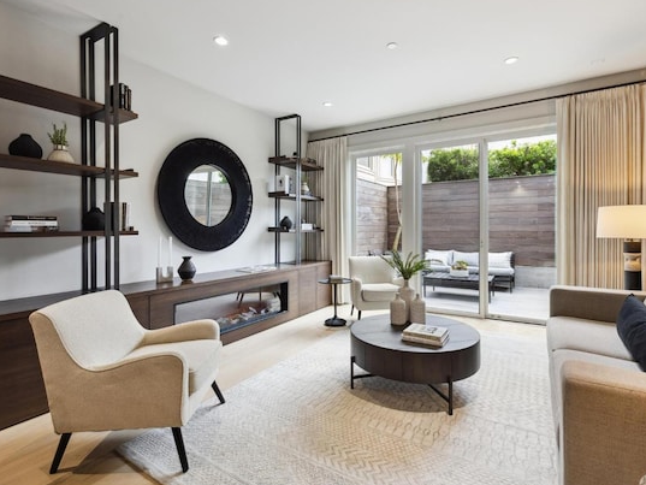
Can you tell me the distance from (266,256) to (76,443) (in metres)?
3.04

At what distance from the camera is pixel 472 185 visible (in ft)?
14.4

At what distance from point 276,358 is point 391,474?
1684 millimetres

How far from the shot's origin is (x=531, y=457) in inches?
66.4

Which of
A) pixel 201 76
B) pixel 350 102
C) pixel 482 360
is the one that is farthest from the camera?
pixel 350 102

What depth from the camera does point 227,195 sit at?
4.19 meters

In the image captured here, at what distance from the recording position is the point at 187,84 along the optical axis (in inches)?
146

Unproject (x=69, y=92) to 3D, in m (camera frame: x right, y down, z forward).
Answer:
(-2.00, -1.19, 2.81)

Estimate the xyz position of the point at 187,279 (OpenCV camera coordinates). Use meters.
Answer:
(-1.29, 0.36, 3.37)

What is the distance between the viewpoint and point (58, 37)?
2742 mm

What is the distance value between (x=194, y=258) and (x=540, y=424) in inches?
133

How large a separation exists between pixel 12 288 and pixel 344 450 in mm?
2527

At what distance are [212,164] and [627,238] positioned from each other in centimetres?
416

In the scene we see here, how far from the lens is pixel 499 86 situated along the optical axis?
12.2 feet

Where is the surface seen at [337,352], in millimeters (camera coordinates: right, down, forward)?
(137, 1003, 3194)

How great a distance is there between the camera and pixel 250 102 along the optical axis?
431 cm

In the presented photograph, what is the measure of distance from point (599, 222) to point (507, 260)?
1415 millimetres

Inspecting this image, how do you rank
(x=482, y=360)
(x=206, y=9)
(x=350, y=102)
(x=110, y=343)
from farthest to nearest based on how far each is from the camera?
(x=350, y=102), (x=482, y=360), (x=206, y=9), (x=110, y=343)

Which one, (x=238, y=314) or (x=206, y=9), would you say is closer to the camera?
(x=206, y=9)

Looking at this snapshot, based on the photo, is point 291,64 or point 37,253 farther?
point 291,64

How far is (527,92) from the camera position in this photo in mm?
3855

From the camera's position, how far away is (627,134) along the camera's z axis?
3.27m
